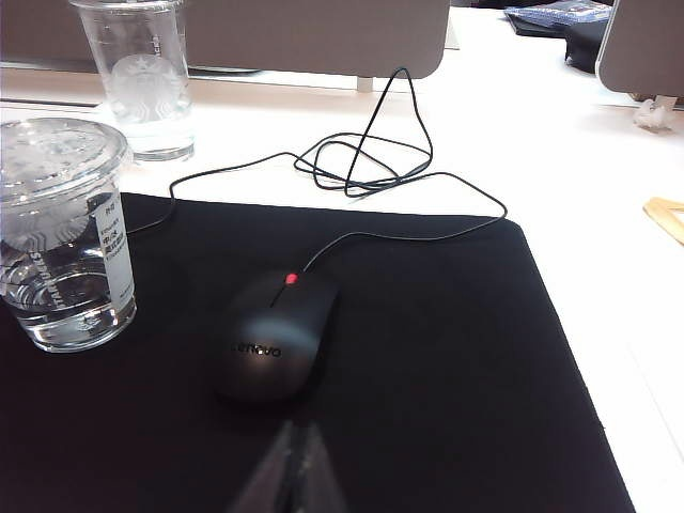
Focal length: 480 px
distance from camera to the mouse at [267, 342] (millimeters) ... 246
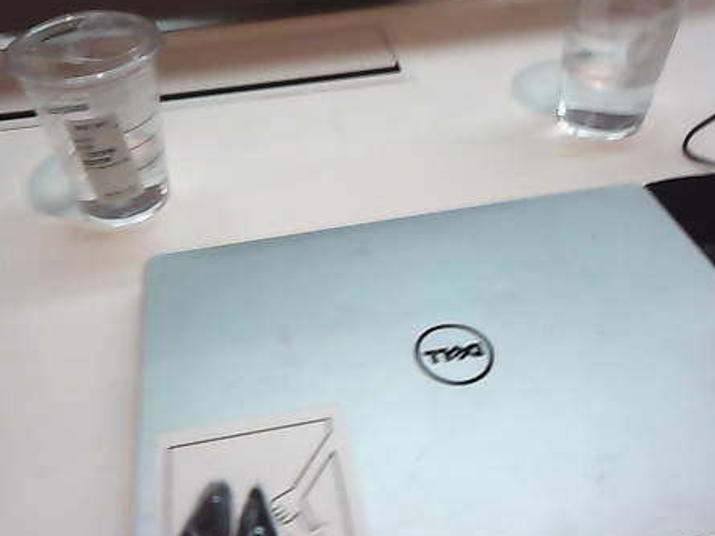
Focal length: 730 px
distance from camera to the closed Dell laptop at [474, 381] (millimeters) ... 373
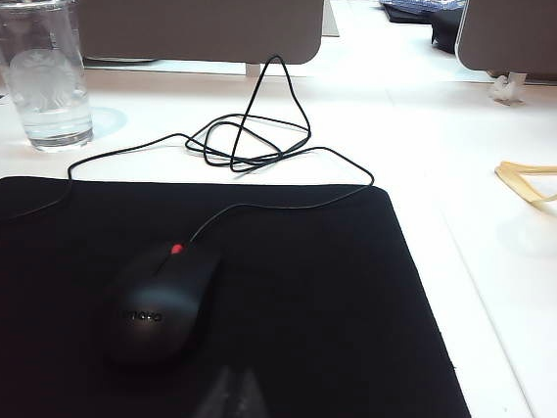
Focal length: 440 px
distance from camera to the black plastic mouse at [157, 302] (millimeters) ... 249
